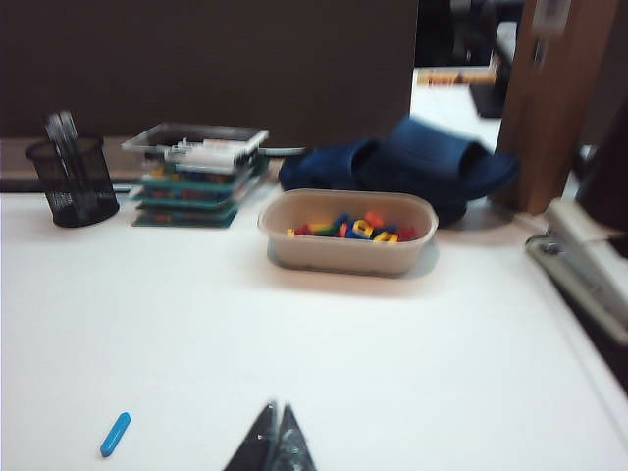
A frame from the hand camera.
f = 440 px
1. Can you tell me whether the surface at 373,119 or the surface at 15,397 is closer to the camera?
The surface at 15,397
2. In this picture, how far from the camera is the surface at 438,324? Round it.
0.40 meters
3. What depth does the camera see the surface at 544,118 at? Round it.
0.51 meters
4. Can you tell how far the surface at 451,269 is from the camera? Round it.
0.48 meters
